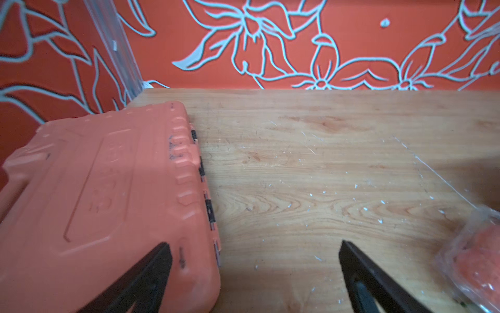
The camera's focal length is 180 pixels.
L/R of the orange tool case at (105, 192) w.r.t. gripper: left
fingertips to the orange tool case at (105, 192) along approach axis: 0.062 meters
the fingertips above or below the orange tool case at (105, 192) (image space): below
